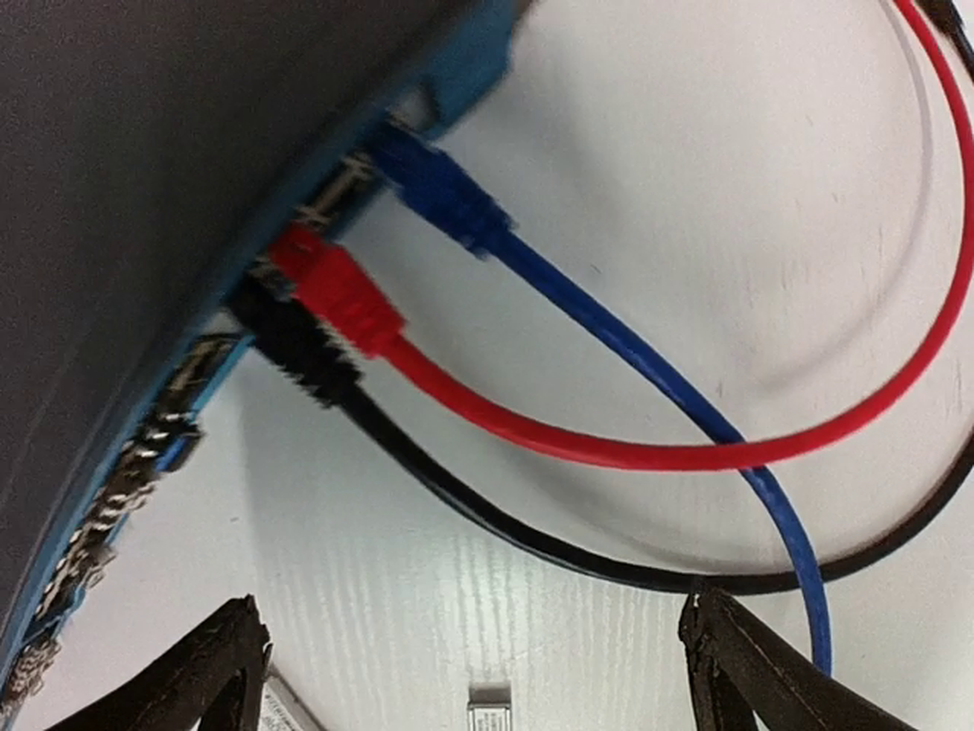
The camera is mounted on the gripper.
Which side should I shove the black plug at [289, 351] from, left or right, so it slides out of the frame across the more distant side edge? left
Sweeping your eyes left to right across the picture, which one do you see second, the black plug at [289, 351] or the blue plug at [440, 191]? the blue plug
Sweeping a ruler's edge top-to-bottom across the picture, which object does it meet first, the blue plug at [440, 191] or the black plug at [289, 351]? the blue plug
